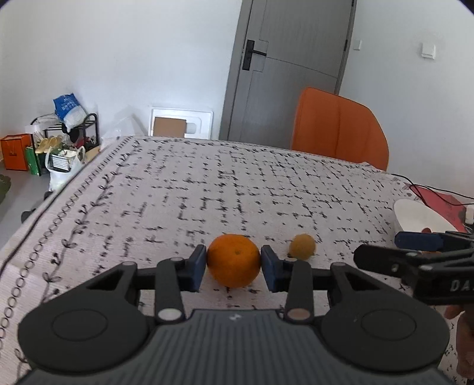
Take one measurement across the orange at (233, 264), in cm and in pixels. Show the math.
Actual size ≈ 3.6 cm
Edges: (233, 234), (233, 287)
Size in the image = 287 − 234 = 53 px
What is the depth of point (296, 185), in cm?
33.2
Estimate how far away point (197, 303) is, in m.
0.153
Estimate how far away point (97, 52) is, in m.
1.150
